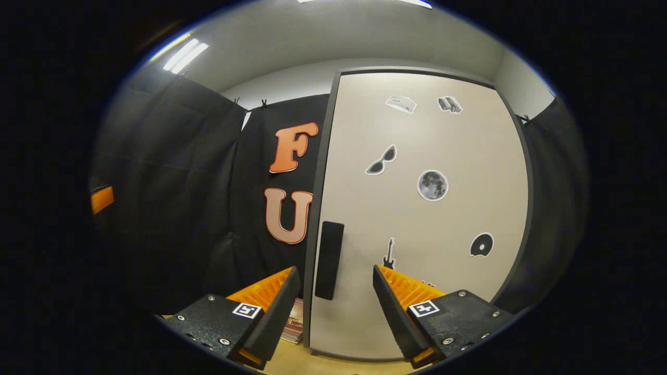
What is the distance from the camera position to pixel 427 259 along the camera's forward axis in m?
0.199

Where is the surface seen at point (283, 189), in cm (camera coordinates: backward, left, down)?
(-70.3, 22.1, -0.9)

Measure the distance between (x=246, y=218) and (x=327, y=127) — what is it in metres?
0.667

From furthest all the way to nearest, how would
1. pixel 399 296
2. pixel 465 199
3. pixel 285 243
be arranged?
pixel 285 243 > pixel 465 199 > pixel 399 296

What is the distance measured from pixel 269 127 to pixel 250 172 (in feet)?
0.912

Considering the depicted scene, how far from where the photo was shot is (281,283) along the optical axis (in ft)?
0.342

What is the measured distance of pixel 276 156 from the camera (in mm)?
723

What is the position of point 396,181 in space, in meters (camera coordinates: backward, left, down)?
(-0.228, -0.088, -0.016)

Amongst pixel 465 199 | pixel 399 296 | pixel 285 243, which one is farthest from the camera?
pixel 285 243

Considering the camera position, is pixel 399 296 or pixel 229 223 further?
pixel 229 223

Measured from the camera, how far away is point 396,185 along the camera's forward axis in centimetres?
22.7

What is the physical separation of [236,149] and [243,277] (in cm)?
80.7

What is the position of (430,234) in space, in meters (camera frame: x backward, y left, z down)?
(-0.204, -0.136, 0.069)

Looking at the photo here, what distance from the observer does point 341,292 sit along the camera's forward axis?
0.765 feet

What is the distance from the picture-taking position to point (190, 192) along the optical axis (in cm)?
70.6

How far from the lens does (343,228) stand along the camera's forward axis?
0.767 ft

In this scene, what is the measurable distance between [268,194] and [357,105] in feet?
1.929

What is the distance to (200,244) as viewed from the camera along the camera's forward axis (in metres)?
0.700

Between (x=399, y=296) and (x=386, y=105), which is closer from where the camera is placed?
(x=399, y=296)

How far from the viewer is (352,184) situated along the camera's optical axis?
248 millimetres

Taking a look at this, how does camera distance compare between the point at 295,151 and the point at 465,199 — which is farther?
the point at 295,151

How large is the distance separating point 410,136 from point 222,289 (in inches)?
49.69

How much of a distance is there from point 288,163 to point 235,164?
32.1cm
